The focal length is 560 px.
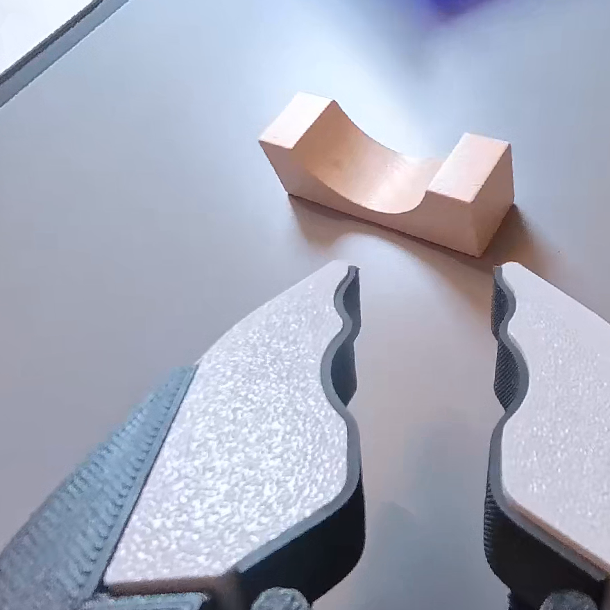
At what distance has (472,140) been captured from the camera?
0.181m

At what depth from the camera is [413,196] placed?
0.679 feet

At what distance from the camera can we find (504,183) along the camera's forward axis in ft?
0.600

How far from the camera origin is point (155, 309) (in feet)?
0.758

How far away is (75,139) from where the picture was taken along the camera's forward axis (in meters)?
0.314

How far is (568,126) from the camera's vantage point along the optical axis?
0.208 m

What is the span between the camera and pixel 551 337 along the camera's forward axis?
94mm

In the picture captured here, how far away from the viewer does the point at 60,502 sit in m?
0.079

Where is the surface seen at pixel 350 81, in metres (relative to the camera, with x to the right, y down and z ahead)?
(0.026, -0.108, 0.269)

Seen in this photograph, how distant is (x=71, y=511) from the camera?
0.078m

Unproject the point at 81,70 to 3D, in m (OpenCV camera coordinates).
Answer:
(-0.116, -0.132, 0.350)
